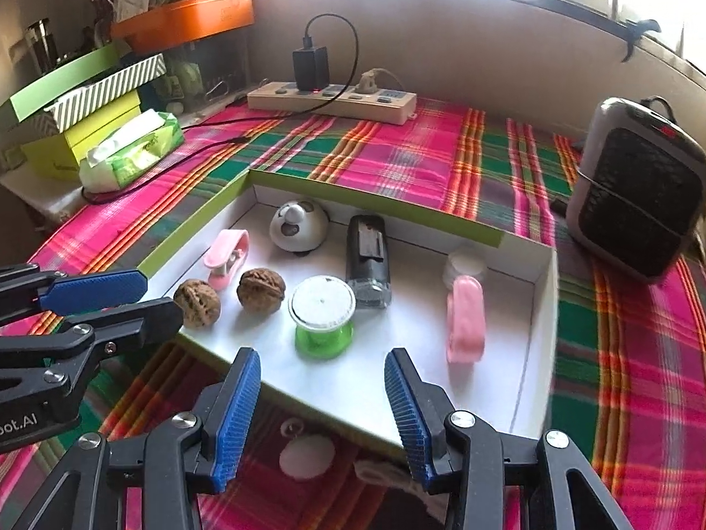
### To push the walnut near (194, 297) toward the white round lid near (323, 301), which side of the walnut does my hand go on, left or right, from the camera's view?
left

### Panning which way, right or left, would be sensible if you want the walnut centred in the shot?
left

### If this photo were printed across a two-page spread, which page would the orange tray near (174, 24) be on, left or right?
left

